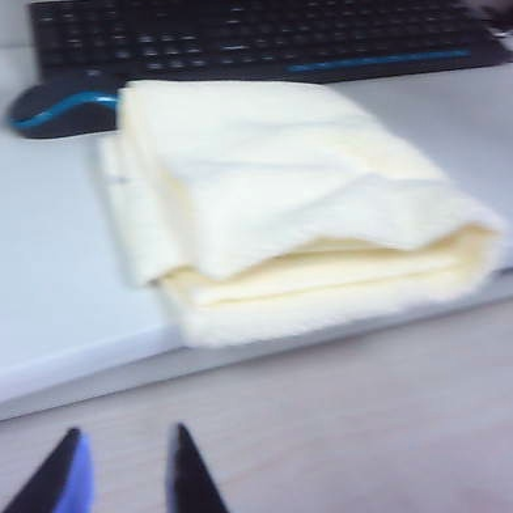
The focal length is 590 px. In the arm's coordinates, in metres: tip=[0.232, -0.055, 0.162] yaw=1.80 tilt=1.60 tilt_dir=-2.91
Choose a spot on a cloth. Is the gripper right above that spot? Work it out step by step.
Cloth: pixel (284, 206)
Going straight down, the gripper lands: below the picture
Error right in the picture ≈ 0.056 m
Error up in the picture ≈ 0.202 m
Picture right, in the arm's axes = (cos(yaw), sin(yaw)) = (cos(1.80), sin(1.80)) = (-0.227, 0.974)
Picture up, in the arm's axes = (-sin(yaw), cos(yaw)) = (-0.974, -0.227)
Move = error right × picture right + error up × picture up = 0.056 × (-0.227, 0.974) + 0.202 × (-0.974, -0.227) = (-0.209, 0.009) m
New position = tip + move = (0.232, -0.055) + (-0.209, 0.009) = (0.023, -0.046) m
Distance to move = √((-0.209)² + 0.009²) = 0.209 m
Lined up (within 0.02 m)? 0.209 ≥ 0.02, so no
